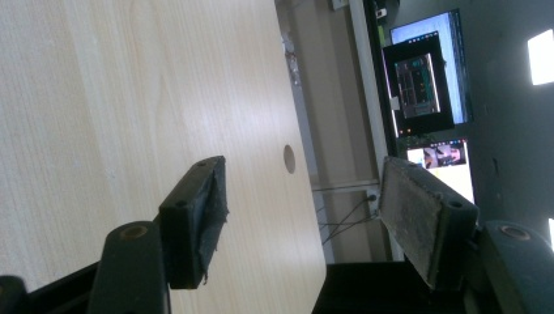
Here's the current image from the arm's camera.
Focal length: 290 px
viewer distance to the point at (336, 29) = 1761 millimetres
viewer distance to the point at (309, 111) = 1897 millimetres
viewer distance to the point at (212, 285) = 258 millimetres
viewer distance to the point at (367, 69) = 1642 millimetres
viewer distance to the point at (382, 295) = 1374 millimetres
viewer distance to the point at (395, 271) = 1364 millimetres
